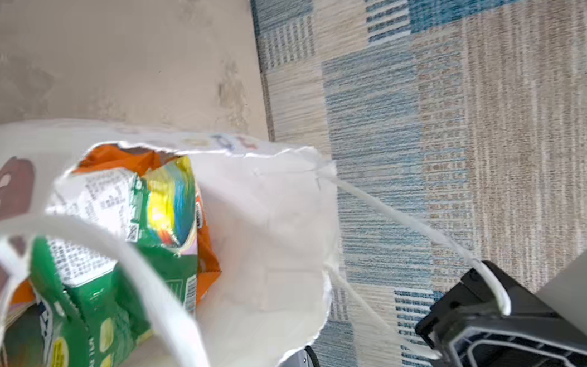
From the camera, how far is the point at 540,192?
0.66 m

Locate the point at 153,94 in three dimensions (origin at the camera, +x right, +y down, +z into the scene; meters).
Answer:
(-0.188, -0.114, 0.483)

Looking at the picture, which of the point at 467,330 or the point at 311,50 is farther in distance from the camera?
the point at 311,50

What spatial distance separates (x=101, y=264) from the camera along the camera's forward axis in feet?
0.60

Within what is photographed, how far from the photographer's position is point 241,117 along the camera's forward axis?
680 millimetres

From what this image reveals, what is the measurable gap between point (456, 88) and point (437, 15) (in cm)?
10.5

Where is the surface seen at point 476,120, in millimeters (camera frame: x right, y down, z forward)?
(253, -84, 675)

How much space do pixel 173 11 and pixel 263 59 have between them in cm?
28.6

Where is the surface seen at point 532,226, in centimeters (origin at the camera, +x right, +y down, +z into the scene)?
(32.5, 6.3, 67.3)

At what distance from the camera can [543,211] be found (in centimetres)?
66.4

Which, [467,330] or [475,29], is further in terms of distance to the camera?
[475,29]

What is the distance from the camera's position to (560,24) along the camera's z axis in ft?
2.04

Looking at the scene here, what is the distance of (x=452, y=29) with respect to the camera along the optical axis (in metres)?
0.67

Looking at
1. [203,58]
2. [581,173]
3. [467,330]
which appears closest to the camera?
[467,330]

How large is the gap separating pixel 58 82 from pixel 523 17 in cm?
61.1

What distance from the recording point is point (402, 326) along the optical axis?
77.9cm

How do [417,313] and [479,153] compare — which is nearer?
[479,153]

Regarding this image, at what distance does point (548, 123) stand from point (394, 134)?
0.610 feet

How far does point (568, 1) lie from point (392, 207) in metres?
0.33

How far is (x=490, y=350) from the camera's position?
0.811 ft

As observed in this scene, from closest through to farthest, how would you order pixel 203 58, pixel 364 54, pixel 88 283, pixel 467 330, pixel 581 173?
1. pixel 88 283
2. pixel 467 330
3. pixel 203 58
4. pixel 581 173
5. pixel 364 54

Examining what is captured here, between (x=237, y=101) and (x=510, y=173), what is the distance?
420mm

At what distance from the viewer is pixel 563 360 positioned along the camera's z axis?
233 millimetres
